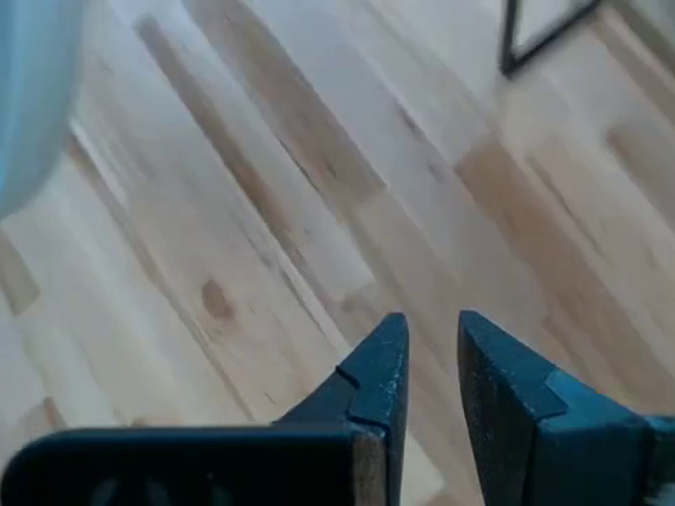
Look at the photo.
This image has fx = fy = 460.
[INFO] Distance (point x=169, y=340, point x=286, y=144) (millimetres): 174
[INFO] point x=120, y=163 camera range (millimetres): 382
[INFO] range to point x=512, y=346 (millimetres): 81
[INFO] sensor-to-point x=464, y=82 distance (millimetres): 319
